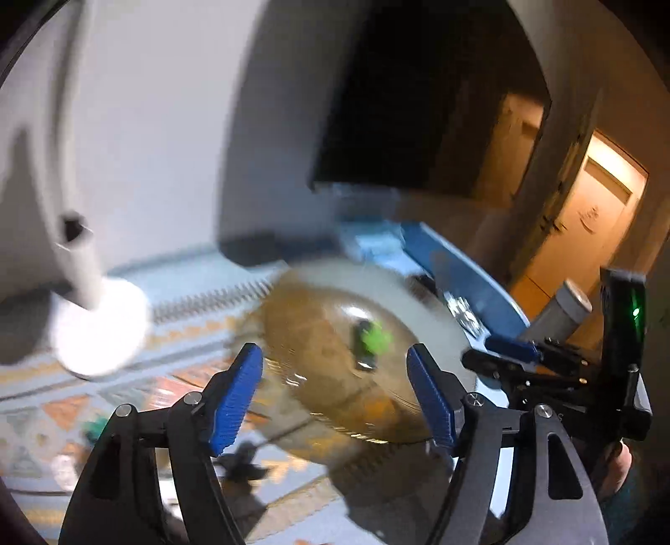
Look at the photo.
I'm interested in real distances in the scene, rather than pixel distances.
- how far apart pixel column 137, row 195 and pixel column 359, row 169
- Estimated: 30.3 cm.
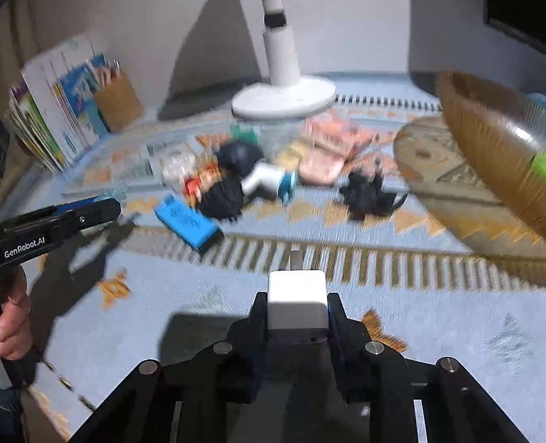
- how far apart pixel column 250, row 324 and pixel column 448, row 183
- Estimated: 20.5 cm.
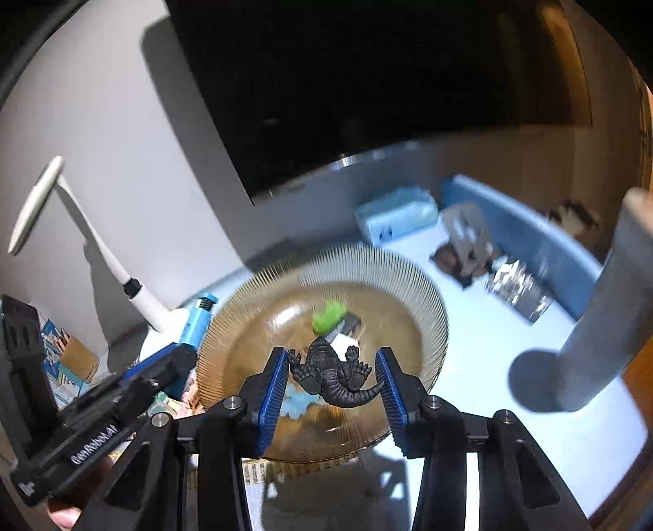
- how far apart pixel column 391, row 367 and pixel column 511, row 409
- Estimated: 19.6 cm.
